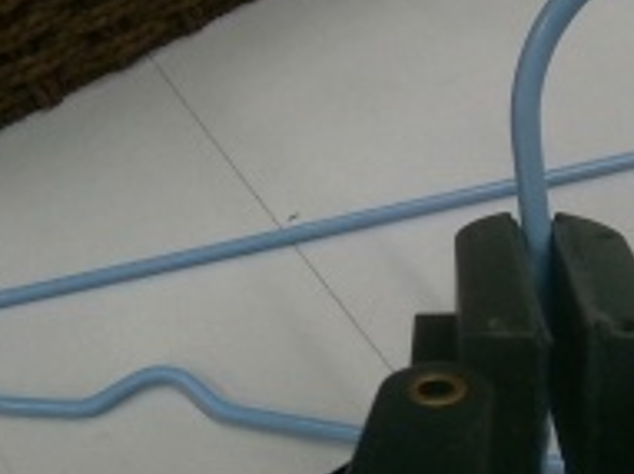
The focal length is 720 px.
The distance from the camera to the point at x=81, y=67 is 10 inches.
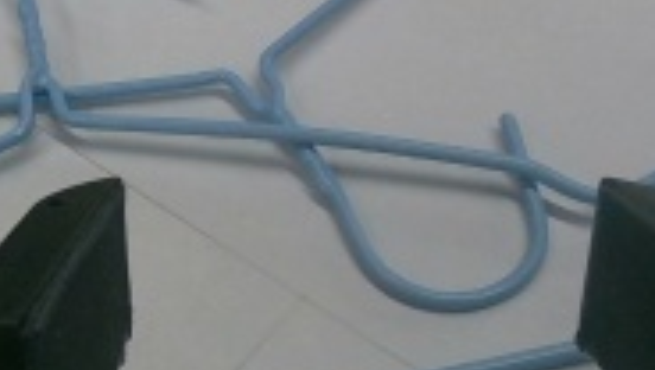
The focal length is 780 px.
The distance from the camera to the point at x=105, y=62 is 9 inches.
